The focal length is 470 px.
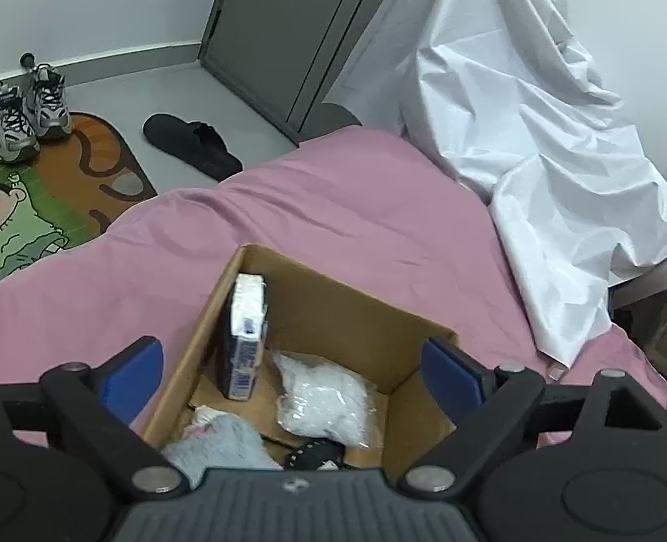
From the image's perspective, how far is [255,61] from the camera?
1312 mm

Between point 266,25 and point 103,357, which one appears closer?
point 103,357

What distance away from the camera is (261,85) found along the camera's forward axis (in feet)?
4.37

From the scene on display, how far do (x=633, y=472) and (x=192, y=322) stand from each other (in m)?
0.30

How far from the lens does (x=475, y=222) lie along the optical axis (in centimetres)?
54.9

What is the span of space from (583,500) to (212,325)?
228 millimetres

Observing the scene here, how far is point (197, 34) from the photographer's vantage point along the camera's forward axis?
1.35m

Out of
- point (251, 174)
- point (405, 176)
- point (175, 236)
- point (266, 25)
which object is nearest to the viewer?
point (175, 236)

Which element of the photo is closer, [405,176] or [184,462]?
[184,462]

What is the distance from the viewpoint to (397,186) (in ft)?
1.76

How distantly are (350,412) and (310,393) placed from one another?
28 millimetres

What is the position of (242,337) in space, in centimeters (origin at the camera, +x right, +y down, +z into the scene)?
(-4.9, 3.7, 24.8)

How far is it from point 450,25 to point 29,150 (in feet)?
2.88

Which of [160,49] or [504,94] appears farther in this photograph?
[160,49]

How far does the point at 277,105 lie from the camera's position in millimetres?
1328

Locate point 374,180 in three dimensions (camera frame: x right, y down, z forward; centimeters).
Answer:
(4.7, -10.3, 52.6)

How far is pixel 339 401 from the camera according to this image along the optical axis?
28.6cm

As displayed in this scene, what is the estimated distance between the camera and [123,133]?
106.3 cm

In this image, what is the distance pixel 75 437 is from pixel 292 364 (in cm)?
23.6

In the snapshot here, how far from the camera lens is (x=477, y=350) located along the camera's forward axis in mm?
421

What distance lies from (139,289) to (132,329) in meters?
0.03

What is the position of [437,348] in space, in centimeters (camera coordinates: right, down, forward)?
(3.1, 2.3, 13.5)

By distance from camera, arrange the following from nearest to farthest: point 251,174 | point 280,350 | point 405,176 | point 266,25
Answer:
point 280,350 < point 251,174 < point 405,176 < point 266,25
